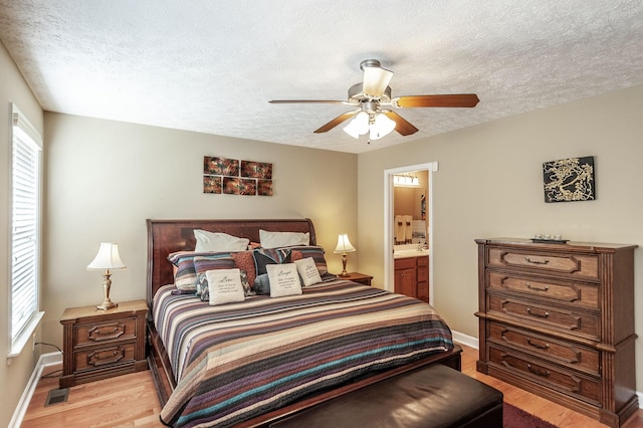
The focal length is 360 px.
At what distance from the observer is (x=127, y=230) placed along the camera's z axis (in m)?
3.59

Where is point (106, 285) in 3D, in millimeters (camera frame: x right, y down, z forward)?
(-1930, 646, 3197)

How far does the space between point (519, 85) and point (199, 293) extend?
9.67 feet

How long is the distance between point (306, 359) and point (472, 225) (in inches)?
100

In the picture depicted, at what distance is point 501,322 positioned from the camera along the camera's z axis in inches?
121

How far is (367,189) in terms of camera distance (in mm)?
5156

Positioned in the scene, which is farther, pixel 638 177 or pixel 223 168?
pixel 223 168

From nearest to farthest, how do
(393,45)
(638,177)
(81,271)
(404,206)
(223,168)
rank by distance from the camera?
(393,45) < (638,177) < (81,271) < (223,168) < (404,206)

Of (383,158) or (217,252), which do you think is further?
(383,158)

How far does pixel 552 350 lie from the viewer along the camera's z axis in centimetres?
277

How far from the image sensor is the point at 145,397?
2.76m

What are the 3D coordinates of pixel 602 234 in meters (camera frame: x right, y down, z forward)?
(2.23, 0.16, 2.83)

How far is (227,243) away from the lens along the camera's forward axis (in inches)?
147

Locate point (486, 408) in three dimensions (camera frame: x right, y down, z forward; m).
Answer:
(0.87, 1.02, 1.87)

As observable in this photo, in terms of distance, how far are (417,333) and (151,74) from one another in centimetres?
255

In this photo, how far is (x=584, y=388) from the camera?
2586mm

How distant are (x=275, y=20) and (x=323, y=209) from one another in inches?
131

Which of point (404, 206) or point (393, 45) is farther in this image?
point (404, 206)

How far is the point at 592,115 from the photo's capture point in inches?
113

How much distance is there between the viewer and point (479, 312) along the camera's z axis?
326cm

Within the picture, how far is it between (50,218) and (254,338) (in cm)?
252

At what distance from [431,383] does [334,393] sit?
1.85ft

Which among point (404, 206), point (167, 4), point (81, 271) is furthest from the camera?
point (404, 206)
